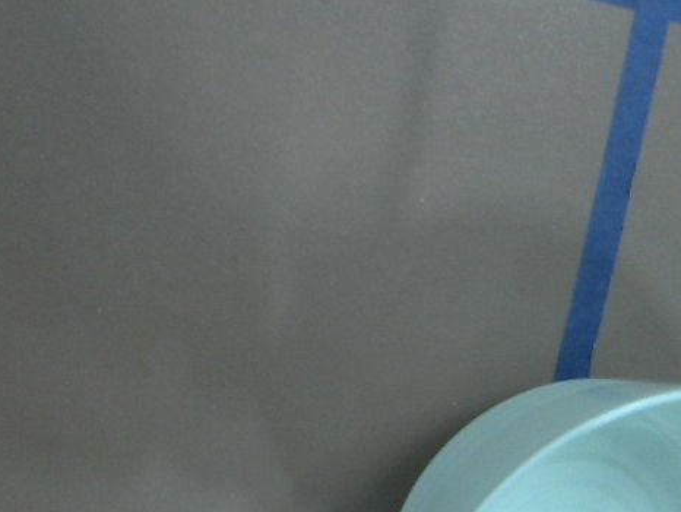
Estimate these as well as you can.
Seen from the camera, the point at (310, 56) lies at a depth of 0.159 m.
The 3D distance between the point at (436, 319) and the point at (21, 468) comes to 0.106 m.
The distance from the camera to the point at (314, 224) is 0.164 m.
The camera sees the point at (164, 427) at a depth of 0.164 m.
